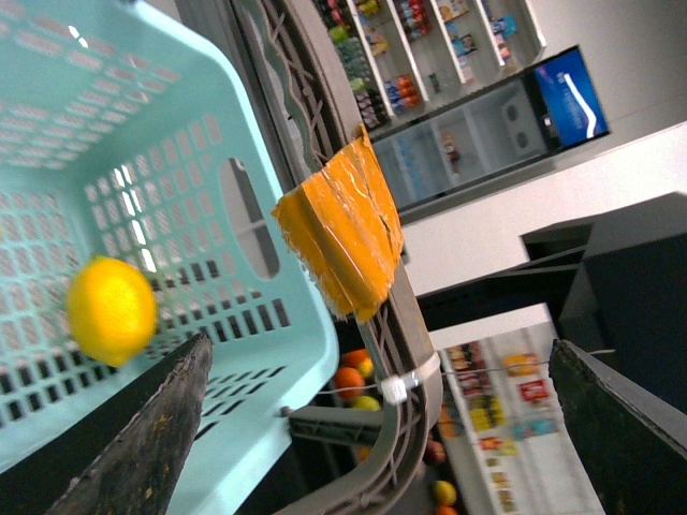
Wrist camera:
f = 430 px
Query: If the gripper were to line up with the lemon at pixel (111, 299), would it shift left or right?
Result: left
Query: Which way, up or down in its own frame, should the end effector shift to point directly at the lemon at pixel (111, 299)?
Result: down
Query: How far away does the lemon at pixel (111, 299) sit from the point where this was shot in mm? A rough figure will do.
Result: 338 mm
